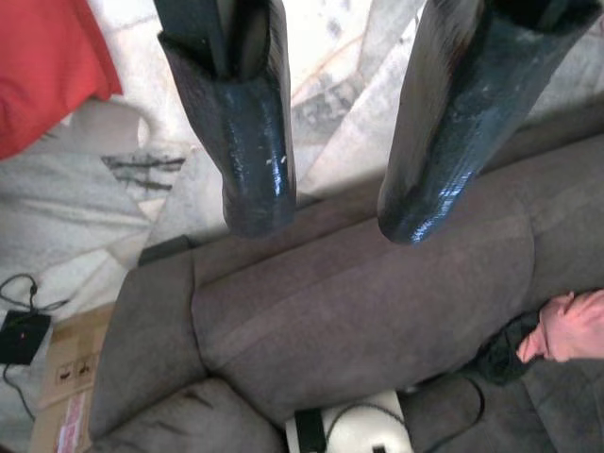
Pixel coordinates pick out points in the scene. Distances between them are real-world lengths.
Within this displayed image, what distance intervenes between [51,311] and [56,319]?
0.037 meters

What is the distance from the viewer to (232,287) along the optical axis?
0.774 m

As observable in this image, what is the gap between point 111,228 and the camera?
36.09 inches

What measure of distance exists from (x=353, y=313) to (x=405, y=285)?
115mm

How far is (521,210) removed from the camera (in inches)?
29.67

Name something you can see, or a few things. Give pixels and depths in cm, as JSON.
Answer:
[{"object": "red pillow", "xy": [46, 66], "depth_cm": 53.9}]

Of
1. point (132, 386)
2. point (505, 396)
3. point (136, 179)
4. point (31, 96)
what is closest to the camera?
point (31, 96)

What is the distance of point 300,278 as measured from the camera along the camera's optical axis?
2.429ft

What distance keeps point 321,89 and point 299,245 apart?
0.352m

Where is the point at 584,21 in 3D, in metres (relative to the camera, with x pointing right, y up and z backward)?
(0.038, 0.029, -0.050)

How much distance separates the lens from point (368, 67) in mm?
817

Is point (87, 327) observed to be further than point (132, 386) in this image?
Yes

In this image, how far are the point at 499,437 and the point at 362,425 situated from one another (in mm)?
396

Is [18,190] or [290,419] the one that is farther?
[290,419]

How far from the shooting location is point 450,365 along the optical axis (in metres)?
0.923

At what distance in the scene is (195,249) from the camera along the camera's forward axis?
0.919 meters

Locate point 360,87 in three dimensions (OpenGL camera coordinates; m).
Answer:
(0.126, 0.331, -0.844)

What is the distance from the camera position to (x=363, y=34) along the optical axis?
30.14 inches
